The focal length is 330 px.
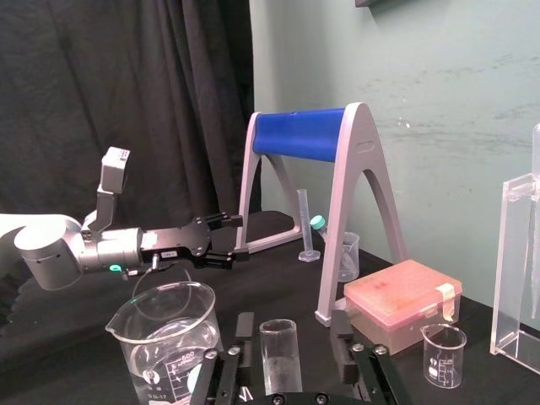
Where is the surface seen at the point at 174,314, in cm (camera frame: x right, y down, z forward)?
(-10.3, 11.1, 34.4)

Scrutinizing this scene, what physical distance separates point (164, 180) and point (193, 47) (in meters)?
0.50

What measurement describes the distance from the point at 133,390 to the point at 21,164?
1.10 meters

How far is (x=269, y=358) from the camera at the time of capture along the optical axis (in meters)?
0.17

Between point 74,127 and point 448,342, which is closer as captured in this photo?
point 448,342

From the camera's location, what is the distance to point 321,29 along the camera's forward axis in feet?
3.20

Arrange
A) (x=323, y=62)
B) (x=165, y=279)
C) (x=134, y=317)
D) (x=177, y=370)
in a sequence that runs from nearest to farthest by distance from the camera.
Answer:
(x=177, y=370), (x=134, y=317), (x=165, y=279), (x=323, y=62)

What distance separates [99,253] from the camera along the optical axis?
0.44m

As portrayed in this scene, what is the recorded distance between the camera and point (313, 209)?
1.25 m

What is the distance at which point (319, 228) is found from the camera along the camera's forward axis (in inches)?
20.04

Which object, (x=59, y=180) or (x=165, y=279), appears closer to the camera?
(x=165, y=279)

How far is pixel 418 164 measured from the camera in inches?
30.99

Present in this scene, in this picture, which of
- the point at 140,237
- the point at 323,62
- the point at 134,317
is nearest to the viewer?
the point at 134,317

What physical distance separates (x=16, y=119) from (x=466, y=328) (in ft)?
4.49

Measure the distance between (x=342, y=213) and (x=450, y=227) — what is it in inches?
18.50

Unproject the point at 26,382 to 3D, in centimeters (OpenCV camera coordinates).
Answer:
(-30.6, 21.7, 40.9)

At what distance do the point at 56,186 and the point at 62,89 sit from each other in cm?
34.0

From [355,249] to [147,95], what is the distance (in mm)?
985

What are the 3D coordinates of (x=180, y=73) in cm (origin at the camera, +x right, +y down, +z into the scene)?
(-29.9, -43.1, 106.2)

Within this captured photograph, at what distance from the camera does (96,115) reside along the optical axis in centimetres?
115.9

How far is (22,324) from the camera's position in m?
0.54

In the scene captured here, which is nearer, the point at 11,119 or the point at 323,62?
the point at 323,62

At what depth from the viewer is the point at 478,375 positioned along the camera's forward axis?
329 mm
